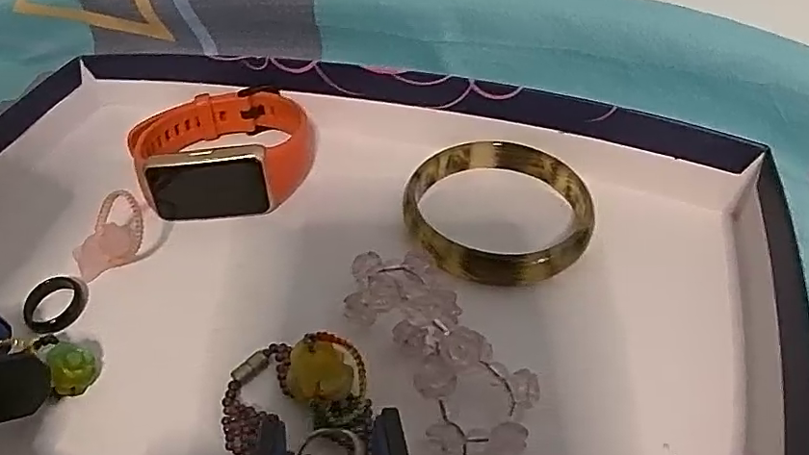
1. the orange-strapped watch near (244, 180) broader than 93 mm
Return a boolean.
False
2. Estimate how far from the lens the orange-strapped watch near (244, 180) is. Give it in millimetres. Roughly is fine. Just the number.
189
